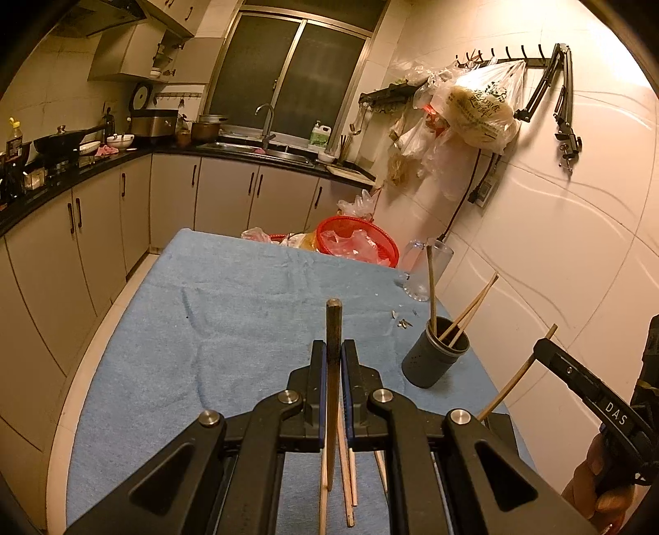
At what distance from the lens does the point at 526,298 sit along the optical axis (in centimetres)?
48.2

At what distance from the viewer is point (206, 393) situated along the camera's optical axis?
0.26 metres

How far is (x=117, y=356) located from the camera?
0.787 feet

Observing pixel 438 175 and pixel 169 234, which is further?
pixel 169 234

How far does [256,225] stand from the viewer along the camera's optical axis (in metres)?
1.54

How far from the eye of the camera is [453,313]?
732 millimetres

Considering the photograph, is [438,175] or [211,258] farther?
[438,175]

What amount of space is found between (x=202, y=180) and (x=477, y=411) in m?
1.63

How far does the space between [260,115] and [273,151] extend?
46.1 centimetres

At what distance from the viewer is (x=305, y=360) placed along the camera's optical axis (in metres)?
0.36

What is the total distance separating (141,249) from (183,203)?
429 mm

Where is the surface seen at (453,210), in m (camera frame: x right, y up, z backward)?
(0.433, 0.252, -0.782)

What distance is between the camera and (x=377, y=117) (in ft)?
4.86

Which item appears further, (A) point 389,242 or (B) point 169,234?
(B) point 169,234

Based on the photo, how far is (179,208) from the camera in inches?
53.72

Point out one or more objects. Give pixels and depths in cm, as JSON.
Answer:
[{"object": "dark-tipped wooden chopstick", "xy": [333, 325], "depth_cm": 11.4}, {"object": "blue cloth", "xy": [230, 313], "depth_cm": 39.0}, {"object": "dark grey holder cup", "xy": [435, 356], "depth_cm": 34.7}]

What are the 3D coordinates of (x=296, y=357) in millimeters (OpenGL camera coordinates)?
(-49, -111, -363)

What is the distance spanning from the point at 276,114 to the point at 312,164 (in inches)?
26.77
